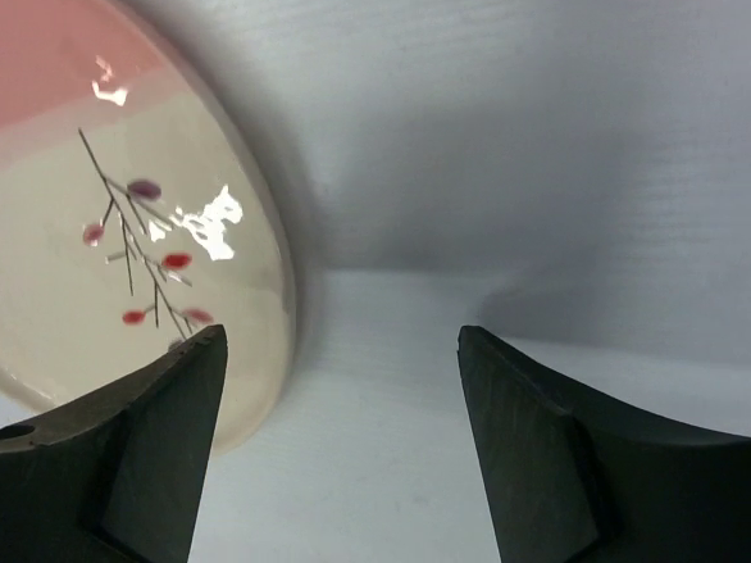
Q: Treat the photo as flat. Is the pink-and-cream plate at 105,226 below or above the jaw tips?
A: In the photo, the pink-and-cream plate at 105,226 is above the jaw tips.
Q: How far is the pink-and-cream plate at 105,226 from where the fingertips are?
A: About 101 mm from the pink-and-cream plate at 105,226.
